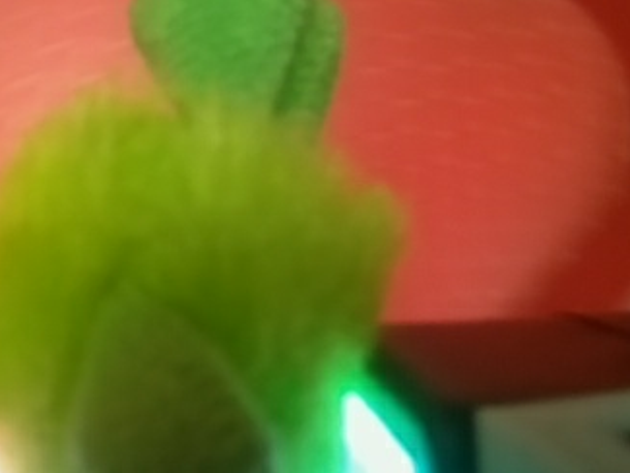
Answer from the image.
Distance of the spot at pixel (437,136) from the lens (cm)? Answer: approximately 16.9 cm
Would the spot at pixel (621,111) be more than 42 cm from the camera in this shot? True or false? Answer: false
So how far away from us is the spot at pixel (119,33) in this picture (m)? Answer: approximately 0.149 m
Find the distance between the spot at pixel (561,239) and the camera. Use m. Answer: approximately 0.178 m
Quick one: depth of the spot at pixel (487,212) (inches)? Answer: approximately 6.8 in
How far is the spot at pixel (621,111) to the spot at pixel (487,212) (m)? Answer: approximately 0.046 m
